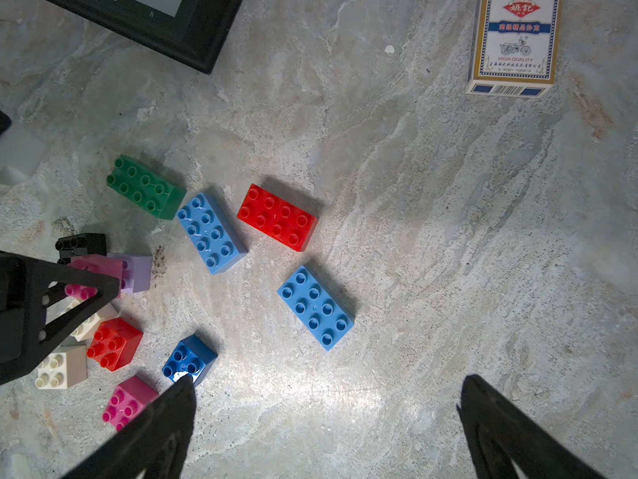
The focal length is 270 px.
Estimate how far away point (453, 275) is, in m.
0.224
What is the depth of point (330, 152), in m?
0.242
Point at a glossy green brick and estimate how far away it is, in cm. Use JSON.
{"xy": [132, 180], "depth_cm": 25.0}
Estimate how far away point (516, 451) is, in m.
0.070
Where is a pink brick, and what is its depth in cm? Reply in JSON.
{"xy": [134, 394], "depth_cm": 24.0}
